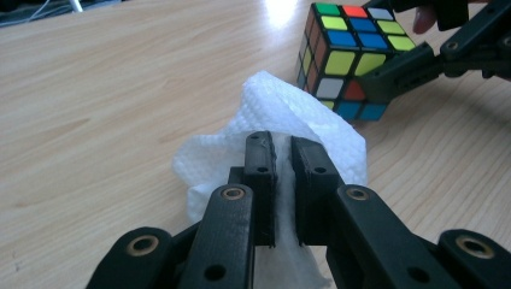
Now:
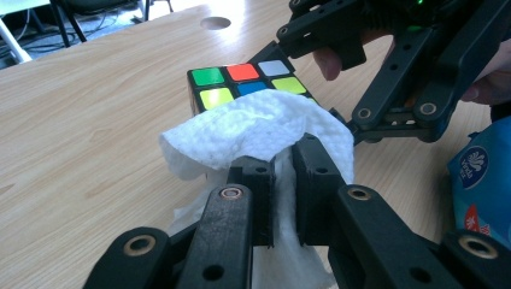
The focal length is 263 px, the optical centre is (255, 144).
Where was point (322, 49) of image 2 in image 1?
moved
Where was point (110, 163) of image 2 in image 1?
[183, 112]
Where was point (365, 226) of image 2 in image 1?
on the gripper
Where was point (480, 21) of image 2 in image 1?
out of view
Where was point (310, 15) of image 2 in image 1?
out of view
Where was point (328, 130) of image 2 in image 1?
moved
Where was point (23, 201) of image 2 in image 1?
[99, 136]
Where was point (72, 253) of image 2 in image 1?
[146, 195]
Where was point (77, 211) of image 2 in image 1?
[151, 154]
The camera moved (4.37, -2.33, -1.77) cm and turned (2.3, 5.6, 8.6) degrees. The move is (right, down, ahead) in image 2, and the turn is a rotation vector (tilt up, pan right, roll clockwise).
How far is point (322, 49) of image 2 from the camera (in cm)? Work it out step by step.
Match in image 1: it moved, so can't triangulate
Estimated depth ≈ 16.1 cm
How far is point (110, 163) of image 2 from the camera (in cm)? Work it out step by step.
Match in image 1: (183, 112)
Lens distortion: small
Without the rotation = (183, 112) rotated by (-2.3, -5.6, -8.6) degrees = (152, 135)
Shift in x = 152 − 110 = 42 px
Pixels from centre = 152 − 255 = -103 px
Depth = (focal length × move right − pixels from centre × move ahead) / shift = (263 × 4.37 − (-103) × (-1.77)) / 42 = (1149.31 − 182.31) / 42 = 967 / 42 = 23.0 cm
